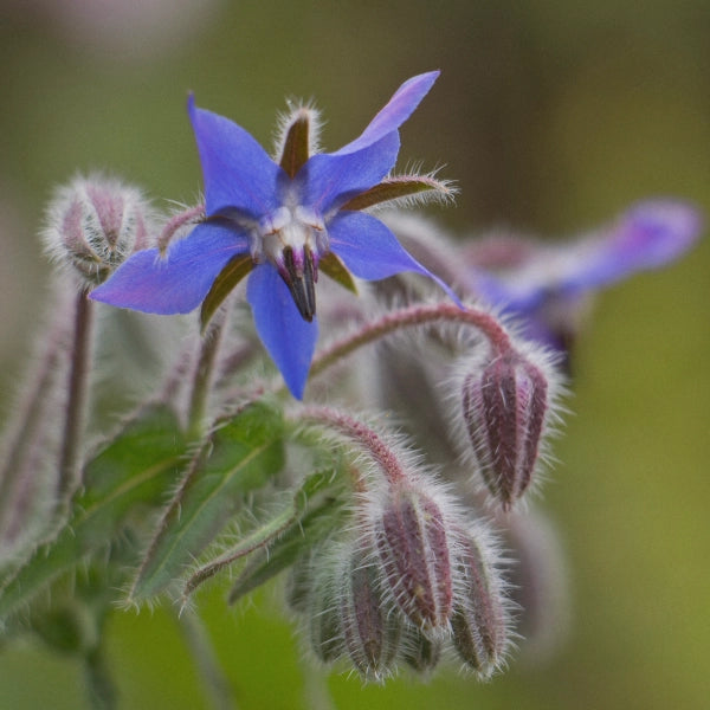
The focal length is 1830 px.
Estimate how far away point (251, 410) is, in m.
0.145
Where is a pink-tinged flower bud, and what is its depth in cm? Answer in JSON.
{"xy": [505, 423], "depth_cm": 14.1}
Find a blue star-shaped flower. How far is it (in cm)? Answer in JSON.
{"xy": [279, 228], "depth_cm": 13.3}
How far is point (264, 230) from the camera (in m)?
0.134
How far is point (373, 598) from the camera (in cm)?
13.4
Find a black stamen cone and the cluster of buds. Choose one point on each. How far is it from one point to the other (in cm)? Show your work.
Black stamen cone: pixel (301, 282), depth ≈ 13.3 cm
Cluster of buds: pixel (404, 578), depth ≈ 13.1 cm
Offset in the image plane ≈ 2.3 cm
Depth offset = 13.3 - 13.1 = 0.2 cm
Total distance = sqrt(offset in the image plane^2 + depth offset^2) = sqrt(2.3^2 + 0.2^2) = 2.3 cm
